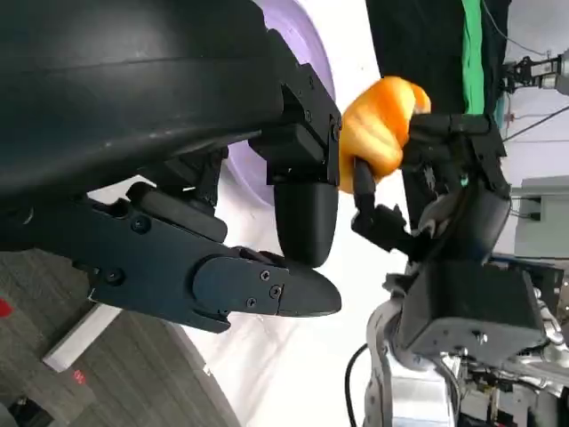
the depth at the spot at pixel x=468, y=232?
8.2 in
Estimate the distance from the camera to the spot at pixel x=268, y=227.
14.0 in
What's the distance to the spot at pixel x=394, y=410 from the camera position?
9.2 in
Checking: how far is the spot at pixel x=492, y=316 from my camera right now?
6.8 in
Checking: how far is the spot at pixel x=298, y=44 from my camera right now?
14.1 in
Let me know the depth of the spot at pixel x=460, y=143.
9.6 in
